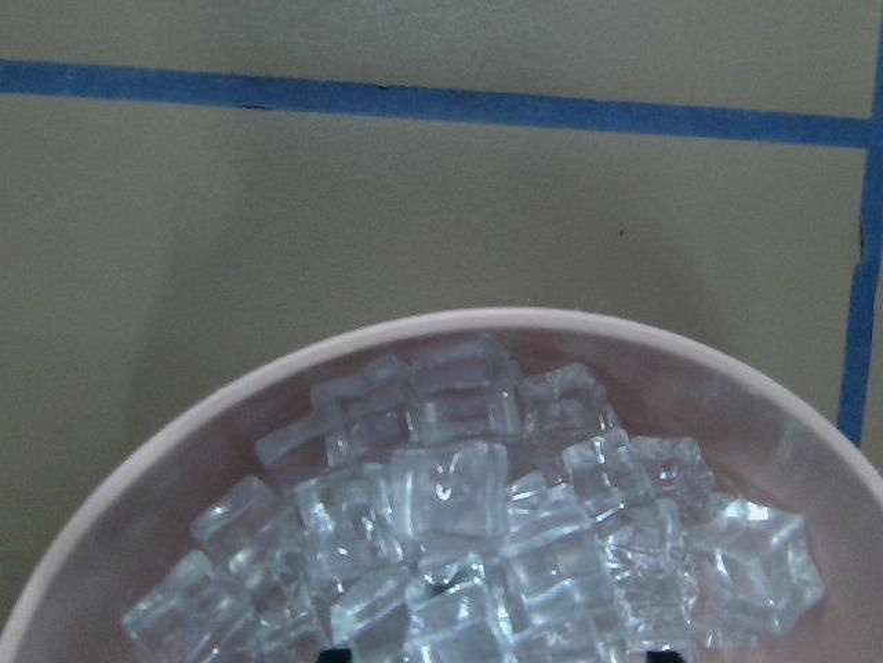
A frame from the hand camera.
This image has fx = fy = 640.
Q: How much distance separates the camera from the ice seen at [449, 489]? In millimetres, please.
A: roughly 153 millimetres
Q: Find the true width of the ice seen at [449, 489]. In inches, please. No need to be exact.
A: roughly 1 inch
